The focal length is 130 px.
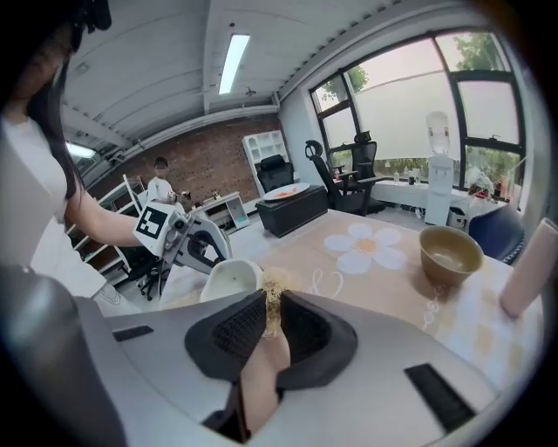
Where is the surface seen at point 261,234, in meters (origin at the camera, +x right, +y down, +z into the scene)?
(-0.048, 0.026, 0.437)

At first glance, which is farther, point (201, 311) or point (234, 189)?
point (234, 189)

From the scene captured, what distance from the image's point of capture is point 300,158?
10.184ft

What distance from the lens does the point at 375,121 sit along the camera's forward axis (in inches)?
61.56

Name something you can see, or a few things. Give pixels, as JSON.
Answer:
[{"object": "cup", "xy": [233, 279]}]

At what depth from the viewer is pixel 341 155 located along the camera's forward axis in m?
2.544

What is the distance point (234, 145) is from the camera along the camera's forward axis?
9.147 ft

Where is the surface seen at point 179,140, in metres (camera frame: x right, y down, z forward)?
(-2.147, -1.930, 2.234)

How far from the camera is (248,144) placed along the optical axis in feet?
9.035

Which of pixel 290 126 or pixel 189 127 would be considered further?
pixel 290 126

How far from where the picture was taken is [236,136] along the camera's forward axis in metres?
2.739

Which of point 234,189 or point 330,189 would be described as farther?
point 234,189

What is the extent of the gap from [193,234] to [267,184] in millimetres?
1647

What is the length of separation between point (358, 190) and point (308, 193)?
1666 millimetres

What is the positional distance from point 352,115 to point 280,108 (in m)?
1.938

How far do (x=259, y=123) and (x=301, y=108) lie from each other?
3.655ft

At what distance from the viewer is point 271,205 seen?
0.353 meters

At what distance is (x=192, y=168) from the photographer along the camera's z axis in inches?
100.31
